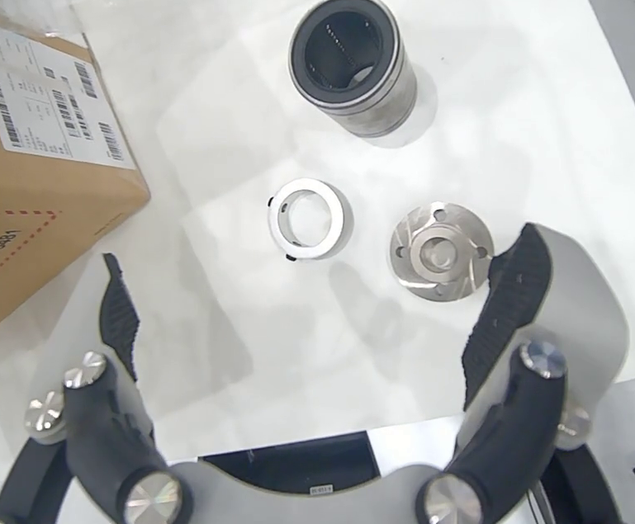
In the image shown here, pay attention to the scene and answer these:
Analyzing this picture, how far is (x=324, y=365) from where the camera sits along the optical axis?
10.28 inches

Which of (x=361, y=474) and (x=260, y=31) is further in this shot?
(x=361, y=474)

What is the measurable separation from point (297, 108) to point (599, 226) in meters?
0.19

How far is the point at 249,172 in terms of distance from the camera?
26.9cm

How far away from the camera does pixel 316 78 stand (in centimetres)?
18.0

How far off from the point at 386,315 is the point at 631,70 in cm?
77.9

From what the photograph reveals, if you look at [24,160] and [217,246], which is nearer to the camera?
[24,160]

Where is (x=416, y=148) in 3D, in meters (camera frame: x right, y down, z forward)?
(0.056, -0.066, 0.226)

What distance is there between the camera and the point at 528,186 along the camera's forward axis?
206mm

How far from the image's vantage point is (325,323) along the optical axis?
25.8cm

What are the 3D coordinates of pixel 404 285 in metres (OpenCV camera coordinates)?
(0.050, 0.015, 0.235)

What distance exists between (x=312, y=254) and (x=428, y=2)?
6.46 inches

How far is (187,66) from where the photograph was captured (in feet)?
0.91

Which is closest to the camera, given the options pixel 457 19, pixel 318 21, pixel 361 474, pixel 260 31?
pixel 318 21

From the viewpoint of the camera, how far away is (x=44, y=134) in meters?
0.23

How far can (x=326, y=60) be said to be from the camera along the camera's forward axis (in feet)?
0.64

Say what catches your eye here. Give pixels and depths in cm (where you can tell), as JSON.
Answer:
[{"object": "metal sleeve", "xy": [353, 65], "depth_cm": 22.1}, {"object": "ring", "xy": [308, 219]}, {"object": "disc", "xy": [440, 247], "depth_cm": 22.7}]

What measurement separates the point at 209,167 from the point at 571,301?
25.1 centimetres
